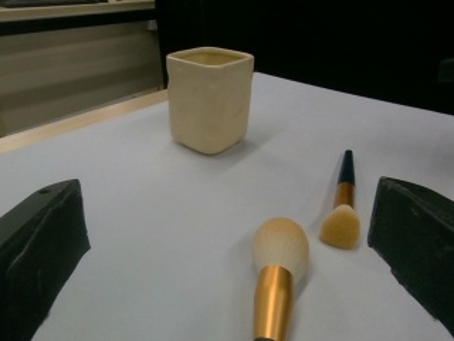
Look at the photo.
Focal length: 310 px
What does the cup near (209, 71) measure across (millimeters)? Leave out the unit. 96
Guess the length of the cup near (209, 71). [millimeters] Leave out the unit. 138
Could you check which is nearer to the camera, the small brush near (341, 228) or the round brush near (280, 237)? round brush
